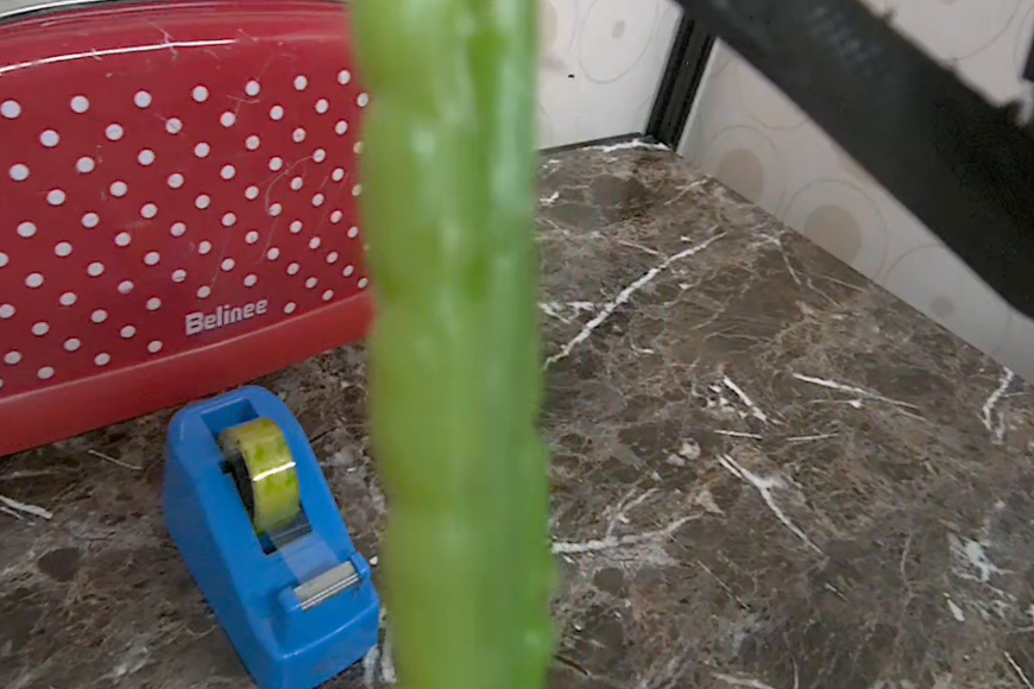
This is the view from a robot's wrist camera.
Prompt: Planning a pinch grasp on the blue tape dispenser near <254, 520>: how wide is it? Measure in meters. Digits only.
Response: 0.063

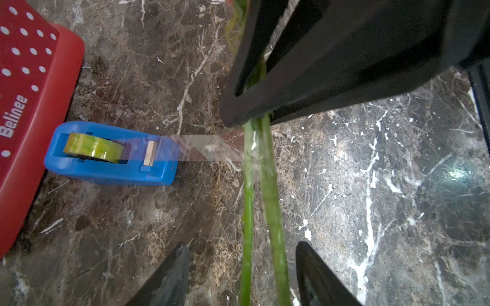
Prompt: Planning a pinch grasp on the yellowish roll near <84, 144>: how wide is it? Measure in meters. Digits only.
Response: 0.019

